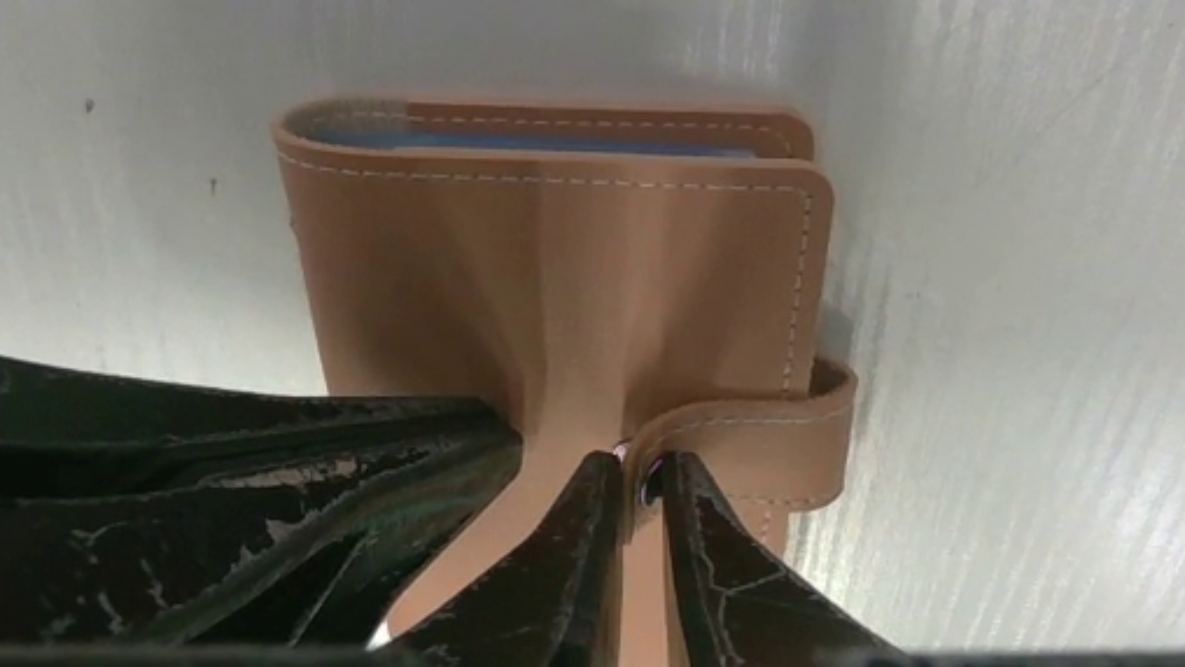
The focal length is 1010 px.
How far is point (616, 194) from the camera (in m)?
0.135
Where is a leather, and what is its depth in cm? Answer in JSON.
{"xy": [577, 285], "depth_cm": 14.3}
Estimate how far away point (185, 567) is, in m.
0.090
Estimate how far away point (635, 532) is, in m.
0.168
